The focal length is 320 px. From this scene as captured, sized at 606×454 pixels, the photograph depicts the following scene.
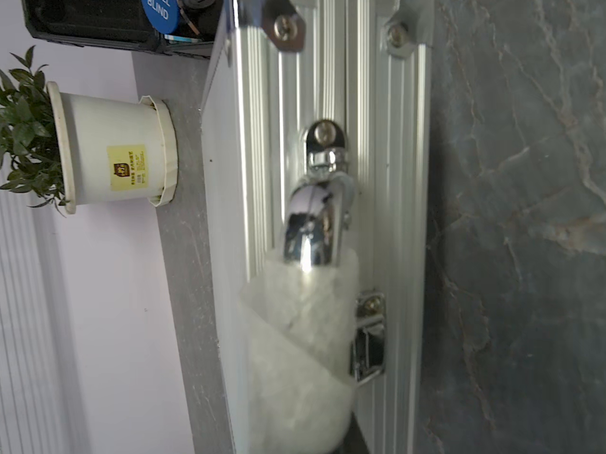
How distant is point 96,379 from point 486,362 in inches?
25.35

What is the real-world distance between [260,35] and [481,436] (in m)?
0.210

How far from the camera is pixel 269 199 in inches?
3.43

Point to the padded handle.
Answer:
(301, 333)

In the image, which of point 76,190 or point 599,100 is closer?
point 599,100

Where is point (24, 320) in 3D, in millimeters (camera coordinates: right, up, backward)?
(-458, -144, -522)

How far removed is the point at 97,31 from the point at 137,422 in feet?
1.990

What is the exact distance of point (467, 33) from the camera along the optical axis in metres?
0.161

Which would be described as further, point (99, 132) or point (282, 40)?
point (99, 132)

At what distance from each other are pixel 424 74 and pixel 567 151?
8.1cm

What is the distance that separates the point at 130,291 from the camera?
61.5 centimetres

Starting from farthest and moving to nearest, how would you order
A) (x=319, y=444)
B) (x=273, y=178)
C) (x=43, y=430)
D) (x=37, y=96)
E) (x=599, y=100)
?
(x=43, y=430)
(x=37, y=96)
(x=599, y=100)
(x=273, y=178)
(x=319, y=444)

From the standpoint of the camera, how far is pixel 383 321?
10.5 cm

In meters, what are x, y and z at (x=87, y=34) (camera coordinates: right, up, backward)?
(-0.264, 0.221, -0.401)

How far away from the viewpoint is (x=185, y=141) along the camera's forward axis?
1.513 ft

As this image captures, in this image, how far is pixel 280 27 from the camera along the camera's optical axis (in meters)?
0.085

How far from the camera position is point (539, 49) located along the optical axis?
139 mm

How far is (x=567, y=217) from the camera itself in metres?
0.137
